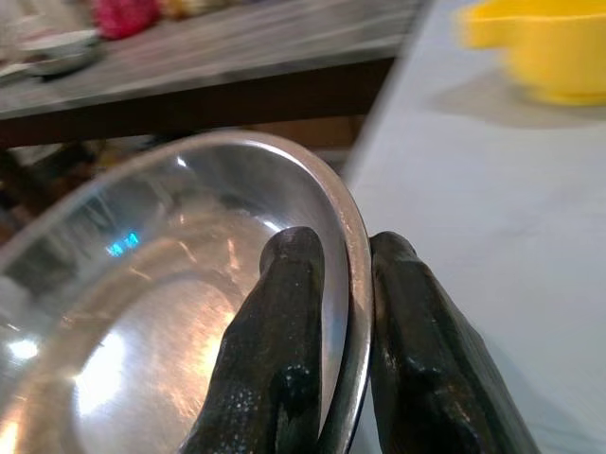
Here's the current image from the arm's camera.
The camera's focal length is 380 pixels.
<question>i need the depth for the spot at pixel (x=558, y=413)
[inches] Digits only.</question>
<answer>4.2</answer>
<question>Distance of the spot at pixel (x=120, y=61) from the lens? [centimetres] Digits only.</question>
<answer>77.8</answer>
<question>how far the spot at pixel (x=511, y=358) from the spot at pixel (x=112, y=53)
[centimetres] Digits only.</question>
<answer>96.6</answer>
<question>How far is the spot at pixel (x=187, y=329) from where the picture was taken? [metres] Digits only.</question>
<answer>0.146</answer>
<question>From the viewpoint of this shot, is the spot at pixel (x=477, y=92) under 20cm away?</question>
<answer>no</answer>
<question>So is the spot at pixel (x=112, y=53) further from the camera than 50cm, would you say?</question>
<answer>yes</answer>
